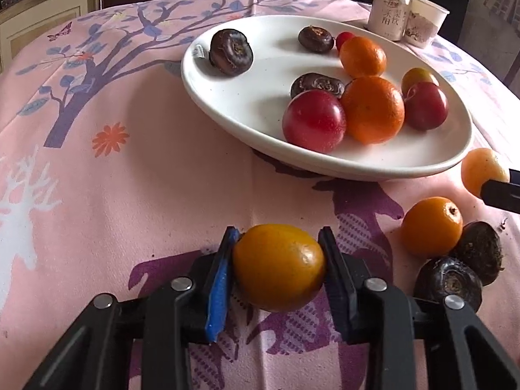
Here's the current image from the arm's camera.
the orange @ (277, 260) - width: 0.034 metres.
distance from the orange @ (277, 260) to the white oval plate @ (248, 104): 0.137 metres.
